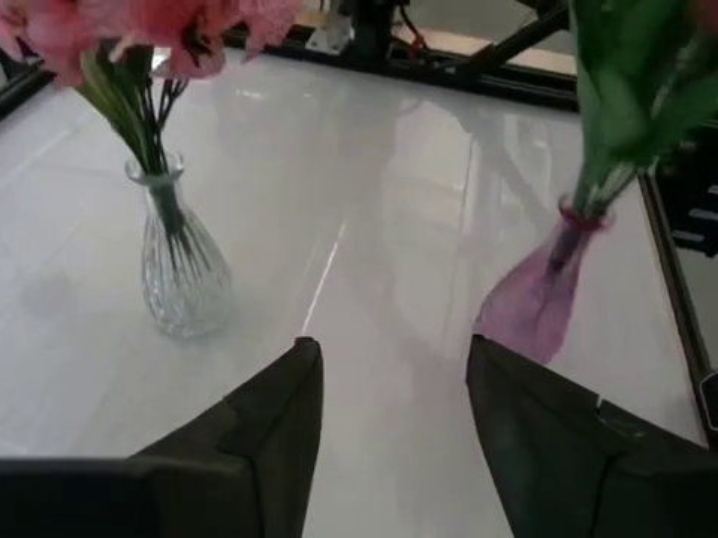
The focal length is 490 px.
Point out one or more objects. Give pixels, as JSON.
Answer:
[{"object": "pink-purple vase", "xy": [539, 299]}, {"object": "clear glass vase", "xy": [178, 272]}]

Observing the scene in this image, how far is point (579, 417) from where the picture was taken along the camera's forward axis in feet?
0.224

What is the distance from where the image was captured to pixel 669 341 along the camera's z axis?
1.407 feet

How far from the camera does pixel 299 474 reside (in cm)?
8.1

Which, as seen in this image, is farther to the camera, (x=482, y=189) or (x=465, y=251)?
(x=482, y=189)

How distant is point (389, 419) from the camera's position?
0.357m

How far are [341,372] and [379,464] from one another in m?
0.075

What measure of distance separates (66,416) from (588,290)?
17.69 inches

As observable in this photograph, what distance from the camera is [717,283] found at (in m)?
1.771

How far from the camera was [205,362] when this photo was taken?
1.227 ft

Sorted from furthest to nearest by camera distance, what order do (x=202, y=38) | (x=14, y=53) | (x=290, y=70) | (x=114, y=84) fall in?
(x=290, y=70), (x=114, y=84), (x=14, y=53), (x=202, y=38)

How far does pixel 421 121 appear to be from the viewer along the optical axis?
2.039 feet

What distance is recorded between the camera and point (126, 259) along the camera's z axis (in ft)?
1.419

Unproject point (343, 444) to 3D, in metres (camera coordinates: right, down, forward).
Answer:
(-0.011, 0.125, 0.341)

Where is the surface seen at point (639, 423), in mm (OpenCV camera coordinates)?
(39, 22, 67)

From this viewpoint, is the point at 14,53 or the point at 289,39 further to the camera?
the point at 289,39

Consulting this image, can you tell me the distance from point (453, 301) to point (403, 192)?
15.1 cm

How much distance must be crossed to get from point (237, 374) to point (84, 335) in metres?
0.128
